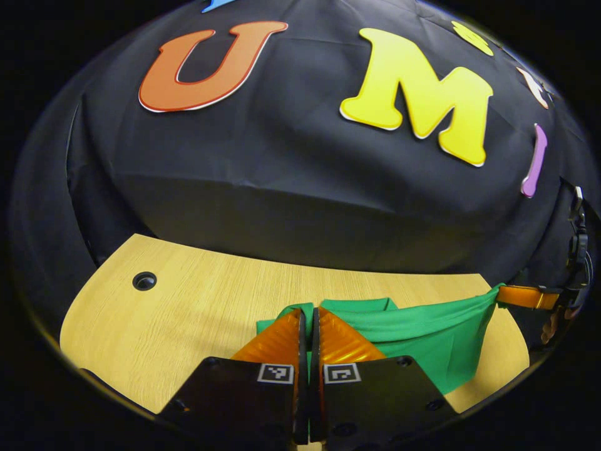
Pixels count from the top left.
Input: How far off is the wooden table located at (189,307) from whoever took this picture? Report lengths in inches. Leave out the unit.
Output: 10.6
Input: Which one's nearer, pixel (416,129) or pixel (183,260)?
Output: pixel (416,129)
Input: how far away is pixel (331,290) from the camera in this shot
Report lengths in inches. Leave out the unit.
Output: 14.6
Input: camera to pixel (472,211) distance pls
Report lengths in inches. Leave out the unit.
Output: 13.2
